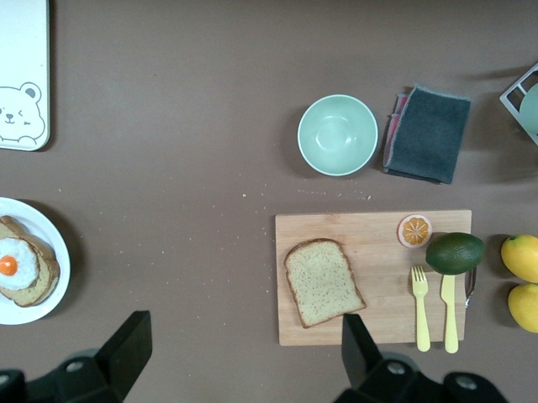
Horizontally in the image, the white plate located at (38,226) is, relative to the cutting board located at (382,262), to the left.
In this picture, the blue bowl located at (337,134) is positioned, with respect to the white plate located at (38,226), to the right.
the on-screen vertical direction for getting the cutting board located at (382,262) to the blue bowl located at (337,134) is up
Toward the white plate located at (38,226), the blue bowl located at (337,134) must move in the image in this vertical direction: down.
